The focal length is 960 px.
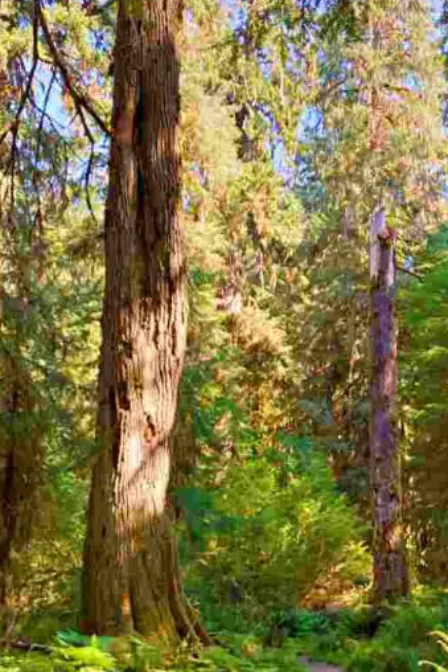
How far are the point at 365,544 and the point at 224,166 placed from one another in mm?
12514

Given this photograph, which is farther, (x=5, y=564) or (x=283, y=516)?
(x=283, y=516)

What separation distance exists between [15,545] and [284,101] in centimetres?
624

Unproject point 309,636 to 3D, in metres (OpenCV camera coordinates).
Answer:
(1.45, 5.07, 15.82)

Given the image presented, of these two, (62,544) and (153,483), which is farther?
(62,544)

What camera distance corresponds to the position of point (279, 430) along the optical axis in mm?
27208

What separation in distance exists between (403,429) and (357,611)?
37.2ft

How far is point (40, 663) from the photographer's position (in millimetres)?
7209

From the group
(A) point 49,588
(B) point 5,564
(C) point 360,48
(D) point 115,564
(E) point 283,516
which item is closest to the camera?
(D) point 115,564

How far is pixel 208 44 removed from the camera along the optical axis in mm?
12151

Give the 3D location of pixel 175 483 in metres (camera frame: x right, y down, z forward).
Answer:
(-0.74, 2.23, 14.42)

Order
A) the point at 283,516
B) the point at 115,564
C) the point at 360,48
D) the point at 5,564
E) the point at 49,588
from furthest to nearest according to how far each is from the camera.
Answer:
the point at 283,516, the point at 360,48, the point at 49,588, the point at 5,564, the point at 115,564

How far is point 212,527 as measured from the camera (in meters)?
15.5

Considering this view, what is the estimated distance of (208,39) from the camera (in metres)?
12.2

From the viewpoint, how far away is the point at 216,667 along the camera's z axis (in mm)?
8439

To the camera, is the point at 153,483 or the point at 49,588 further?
the point at 49,588

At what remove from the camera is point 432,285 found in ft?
55.7

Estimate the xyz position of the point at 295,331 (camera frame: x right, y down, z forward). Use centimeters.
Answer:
(221, -12, 2969)

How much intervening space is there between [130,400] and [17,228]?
11.9ft

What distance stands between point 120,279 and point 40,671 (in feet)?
12.5

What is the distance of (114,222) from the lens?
376 inches

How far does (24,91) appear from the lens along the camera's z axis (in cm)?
998

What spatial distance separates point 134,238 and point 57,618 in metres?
4.26
